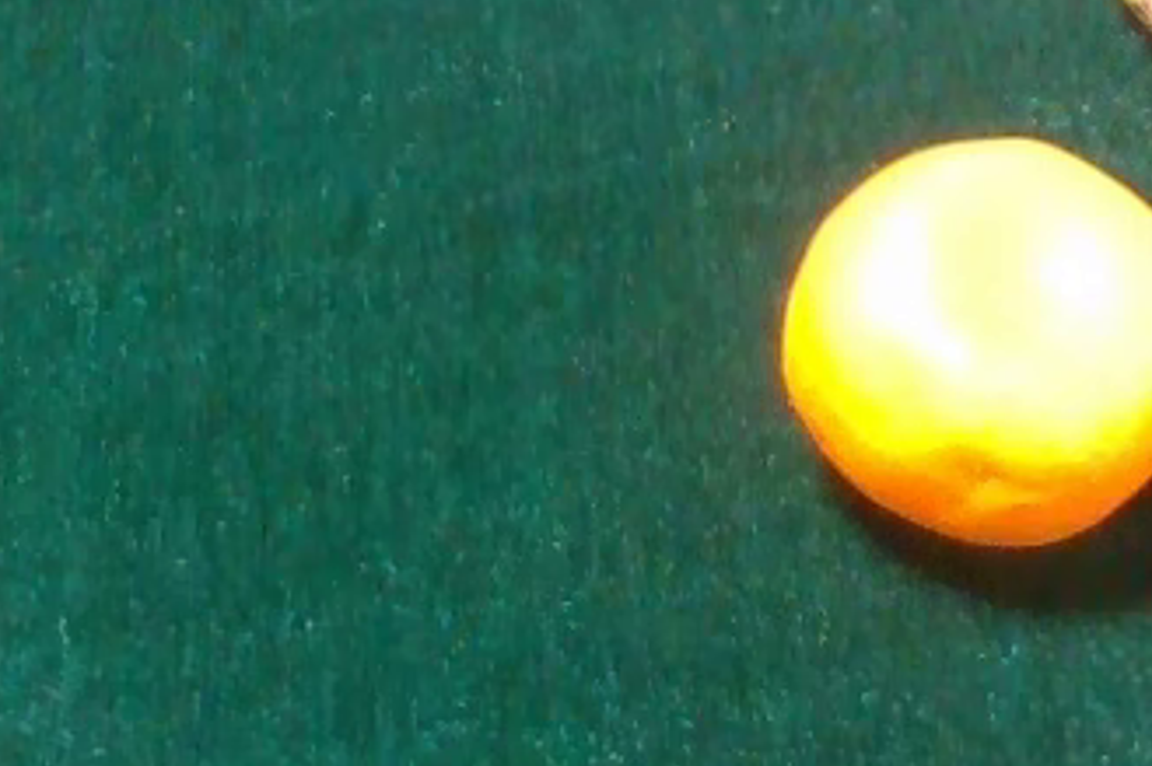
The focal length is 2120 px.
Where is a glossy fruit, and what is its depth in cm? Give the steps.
Location: (996, 327)
Edge pixels: (849, 194), (1141, 485)
Size in the image = sqrt((1141 - 849)^2 + (485 - 194)^2) = 412 px
Actual size ≈ 7.4 cm
Distance from the camera = focal length * actual size / size in the image = 2120 * 7.4 / 412 = 38.1 cm
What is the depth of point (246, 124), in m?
0.471
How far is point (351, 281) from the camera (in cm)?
44.8
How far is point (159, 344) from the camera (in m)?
0.440
